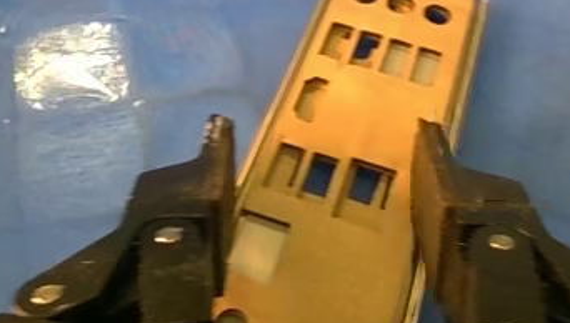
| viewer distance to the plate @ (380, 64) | 19.9cm |
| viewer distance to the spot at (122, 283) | 11.5cm |
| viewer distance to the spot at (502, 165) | 19.3cm |
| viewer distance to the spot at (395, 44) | 20.5cm |
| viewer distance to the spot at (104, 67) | 20.0cm |
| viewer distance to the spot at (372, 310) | 15.9cm |
